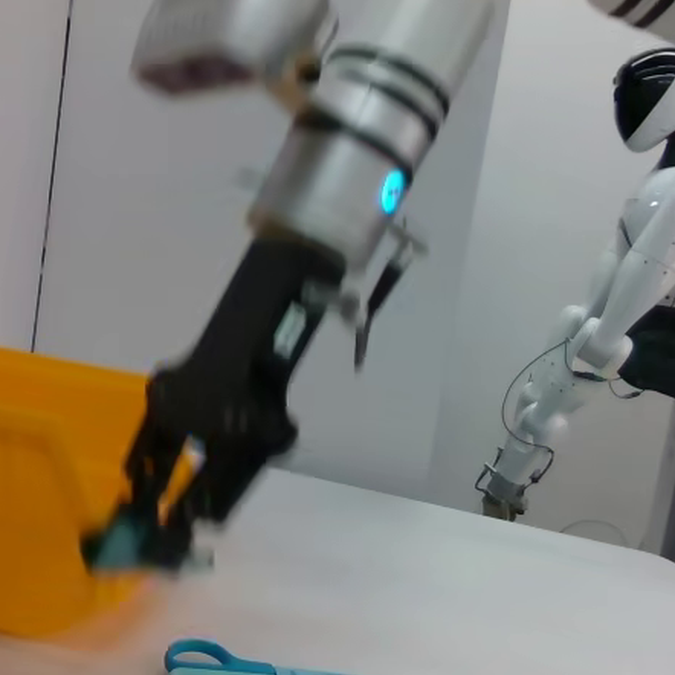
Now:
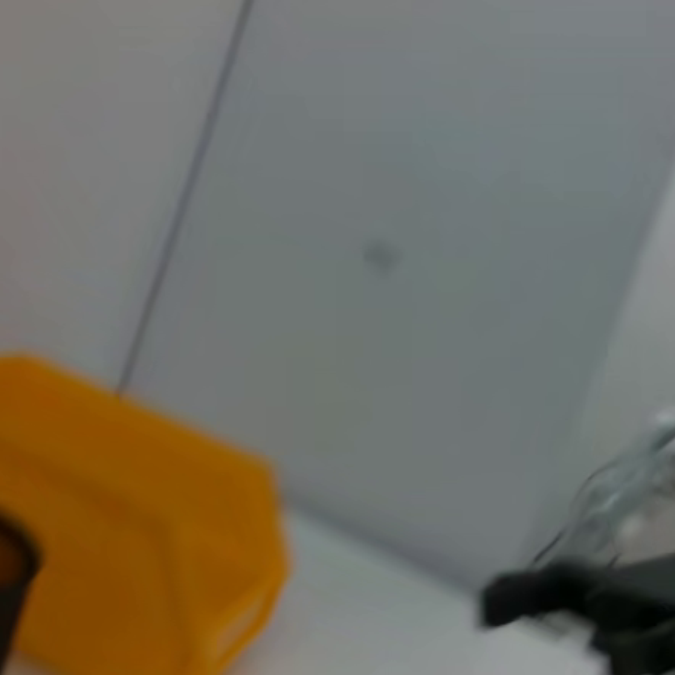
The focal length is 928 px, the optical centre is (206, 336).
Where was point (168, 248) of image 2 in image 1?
[37, 228]
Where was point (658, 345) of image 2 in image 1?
[548, 248]
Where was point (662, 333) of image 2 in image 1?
[548, 235]
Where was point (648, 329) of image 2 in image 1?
[534, 234]
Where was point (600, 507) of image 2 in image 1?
[529, 408]
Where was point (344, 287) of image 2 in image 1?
[214, 226]
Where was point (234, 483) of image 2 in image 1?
[127, 404]
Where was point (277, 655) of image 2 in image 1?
[207, 560]
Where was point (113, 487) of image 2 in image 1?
out of view
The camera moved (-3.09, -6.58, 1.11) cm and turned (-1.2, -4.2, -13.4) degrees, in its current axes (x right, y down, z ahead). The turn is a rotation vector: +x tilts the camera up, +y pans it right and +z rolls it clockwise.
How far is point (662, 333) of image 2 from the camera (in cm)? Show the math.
In image 1: (548, 235)
Lens distortion: too large to triangulate
Depth ≈ 218.9 cm
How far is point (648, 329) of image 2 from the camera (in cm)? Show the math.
In image 1: (534, 234)
Lens distortion: small
Without the rotation = (534, 234) rotated by (1.2, 4.2, 13.4) degrees = (630, 301)
Shift in y = 301 − 329 = -28 px
Pixels from centre = 301 − 336 = -35 px
Depth = (focal length × move down − pixels from centre × move ahead) ÷ shift = (928 × (-6.58) − (-35) × 1.11) ÷ (-28) = (-6106.24 − (-38.85)) ÷ (-28) = -6067.39 ÷ (-28) = 216.7 cm
